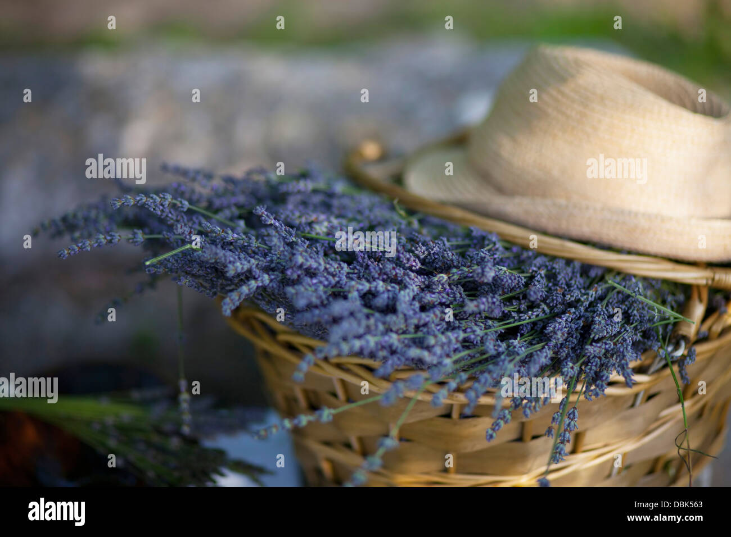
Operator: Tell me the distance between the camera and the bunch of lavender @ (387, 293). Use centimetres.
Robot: 46.4 cm.
